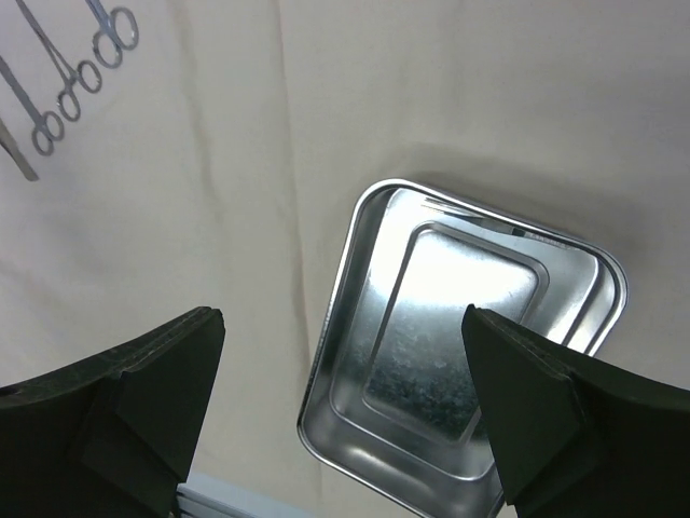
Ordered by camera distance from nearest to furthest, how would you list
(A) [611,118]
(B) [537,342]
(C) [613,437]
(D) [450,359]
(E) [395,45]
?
(C) [613,437], (B) [537,342], (A) [611,118], (E) [395,45], (D) [450,359]

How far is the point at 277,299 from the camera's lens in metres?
0.357

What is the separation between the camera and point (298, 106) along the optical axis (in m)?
0.296

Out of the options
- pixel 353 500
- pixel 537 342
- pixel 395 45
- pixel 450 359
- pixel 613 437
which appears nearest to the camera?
pixel 613 437

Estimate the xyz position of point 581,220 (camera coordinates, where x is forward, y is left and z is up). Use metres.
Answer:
(0.249, -0.141, 0.022)

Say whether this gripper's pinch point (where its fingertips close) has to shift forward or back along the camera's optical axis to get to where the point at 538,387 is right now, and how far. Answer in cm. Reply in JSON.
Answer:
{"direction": "back", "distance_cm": 5.5}

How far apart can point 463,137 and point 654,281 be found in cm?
13.9

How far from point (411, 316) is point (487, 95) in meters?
0.157

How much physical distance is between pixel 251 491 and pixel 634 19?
20.07 inches

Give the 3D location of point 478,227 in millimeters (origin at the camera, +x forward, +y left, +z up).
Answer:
(273, -87, 20)

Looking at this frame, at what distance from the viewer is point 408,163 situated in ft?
0.914

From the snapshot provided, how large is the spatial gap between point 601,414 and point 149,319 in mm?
435

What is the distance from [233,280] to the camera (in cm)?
36.9

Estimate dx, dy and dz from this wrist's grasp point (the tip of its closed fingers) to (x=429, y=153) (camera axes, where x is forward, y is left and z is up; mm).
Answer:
(122, -58, 85)

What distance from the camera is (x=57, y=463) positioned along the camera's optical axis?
0.215ft

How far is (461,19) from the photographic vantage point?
24.0cm

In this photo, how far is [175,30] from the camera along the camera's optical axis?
316 millimetres

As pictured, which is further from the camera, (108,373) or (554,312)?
(554,312)

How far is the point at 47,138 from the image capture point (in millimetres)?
407

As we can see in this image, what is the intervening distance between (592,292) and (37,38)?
49.0 centimetres

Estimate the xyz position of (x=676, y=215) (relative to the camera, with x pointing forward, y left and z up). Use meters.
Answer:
(0.230, -0.183, 0.023)

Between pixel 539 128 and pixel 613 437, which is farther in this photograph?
pixel 539 128

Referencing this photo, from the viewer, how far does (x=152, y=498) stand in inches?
3.84

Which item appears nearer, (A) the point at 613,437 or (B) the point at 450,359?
(A) the point at 613,437

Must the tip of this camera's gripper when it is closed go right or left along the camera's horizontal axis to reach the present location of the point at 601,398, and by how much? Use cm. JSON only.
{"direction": "right", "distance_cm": 4.7}

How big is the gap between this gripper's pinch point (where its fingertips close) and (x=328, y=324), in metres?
0.149

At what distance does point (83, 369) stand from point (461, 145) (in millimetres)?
236
